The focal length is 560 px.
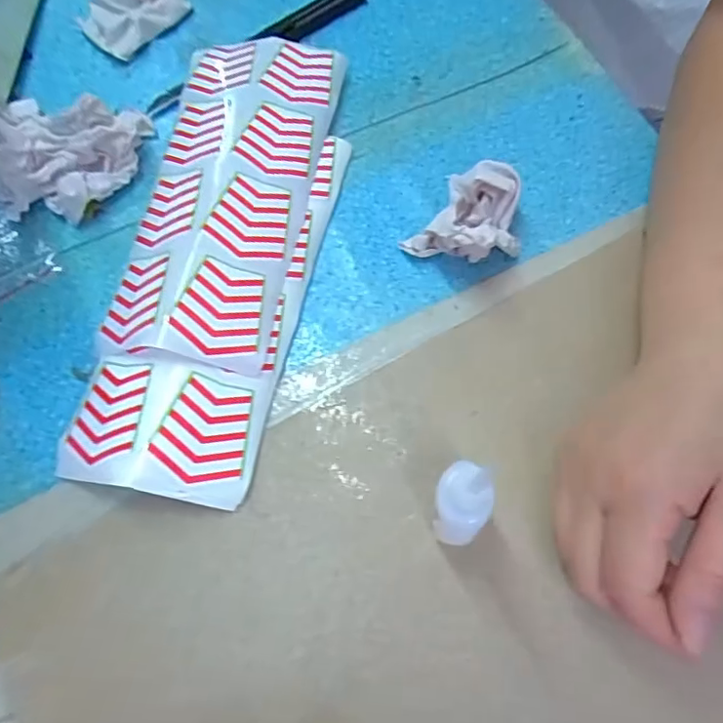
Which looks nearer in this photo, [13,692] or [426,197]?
[13,692]

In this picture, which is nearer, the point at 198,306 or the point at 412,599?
the point at 412,599

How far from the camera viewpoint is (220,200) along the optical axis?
0.30 metres

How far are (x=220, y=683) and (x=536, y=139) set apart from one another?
0.34 metres

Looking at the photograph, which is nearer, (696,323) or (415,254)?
(696,323)

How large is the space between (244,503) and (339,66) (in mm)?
264

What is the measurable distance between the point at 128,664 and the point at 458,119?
13.33 inches

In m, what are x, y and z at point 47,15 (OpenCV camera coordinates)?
(-0.203, -0.227, 0.392)

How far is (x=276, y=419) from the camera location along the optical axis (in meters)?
0.28

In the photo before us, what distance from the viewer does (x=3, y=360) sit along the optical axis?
303 millimetres

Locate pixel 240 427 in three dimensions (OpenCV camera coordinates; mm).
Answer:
(-56, 32, 274)

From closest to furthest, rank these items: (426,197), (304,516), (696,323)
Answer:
(696,323)
(304,516)
(426,197)

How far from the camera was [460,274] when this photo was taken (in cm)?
31.1

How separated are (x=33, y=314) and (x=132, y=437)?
4.09 inches

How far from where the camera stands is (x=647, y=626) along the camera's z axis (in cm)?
20.2

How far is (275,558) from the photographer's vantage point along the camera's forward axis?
0.26 metres

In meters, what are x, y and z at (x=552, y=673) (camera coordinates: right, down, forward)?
(0.083, 0.135, 0.233)

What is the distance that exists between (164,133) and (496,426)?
0.26 metres

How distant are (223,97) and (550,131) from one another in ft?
0.65

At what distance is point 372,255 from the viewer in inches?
12.50

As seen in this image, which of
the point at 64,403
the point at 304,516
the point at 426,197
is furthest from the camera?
the point at 426,197

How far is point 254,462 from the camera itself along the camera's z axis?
0.900ft

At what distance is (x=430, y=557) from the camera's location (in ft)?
0.85
